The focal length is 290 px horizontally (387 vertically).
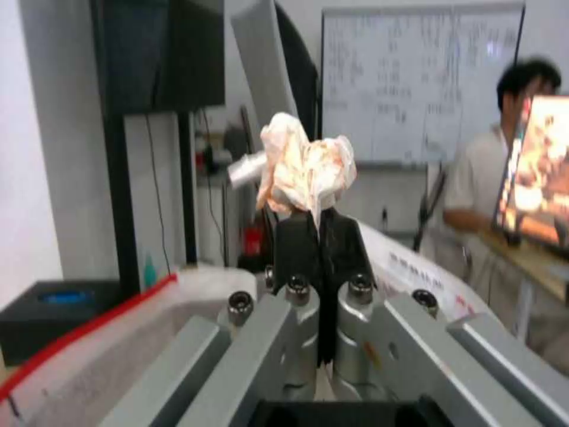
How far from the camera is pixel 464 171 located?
5.279 feet

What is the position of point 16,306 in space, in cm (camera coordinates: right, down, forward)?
(-60.3, 15.6, 63.9)

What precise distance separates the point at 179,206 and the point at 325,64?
6.018ft

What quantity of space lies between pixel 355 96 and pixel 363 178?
2.206 feet

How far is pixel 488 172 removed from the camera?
1540 mm

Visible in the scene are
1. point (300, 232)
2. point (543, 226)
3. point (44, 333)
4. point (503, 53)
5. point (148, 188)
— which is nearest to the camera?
point (300, 232)

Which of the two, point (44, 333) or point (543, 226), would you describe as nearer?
point (44, 333)

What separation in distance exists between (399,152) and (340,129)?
623 millimetres

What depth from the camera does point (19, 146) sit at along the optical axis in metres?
0.66

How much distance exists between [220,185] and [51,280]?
1.19 metres

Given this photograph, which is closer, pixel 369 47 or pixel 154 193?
pixel 154 193

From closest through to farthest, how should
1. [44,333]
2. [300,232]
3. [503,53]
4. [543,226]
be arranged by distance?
[300,232] < [44,333] < [543,226] < [503,53]

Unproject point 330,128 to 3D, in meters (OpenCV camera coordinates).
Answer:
(0.428, -0.619, 2.778)

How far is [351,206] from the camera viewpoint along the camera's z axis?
3154 mm

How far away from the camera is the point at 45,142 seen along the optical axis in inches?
26.69

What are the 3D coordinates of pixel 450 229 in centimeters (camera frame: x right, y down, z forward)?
(95.0, 6.6, 165.4)

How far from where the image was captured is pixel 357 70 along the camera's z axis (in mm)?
2653

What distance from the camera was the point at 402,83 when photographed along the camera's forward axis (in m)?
2.68

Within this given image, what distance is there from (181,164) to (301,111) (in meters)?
0.70

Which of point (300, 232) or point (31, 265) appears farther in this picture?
point (31, 265)

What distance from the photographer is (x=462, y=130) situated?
2786 mm

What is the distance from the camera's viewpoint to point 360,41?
2587mm

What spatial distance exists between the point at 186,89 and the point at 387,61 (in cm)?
213.4
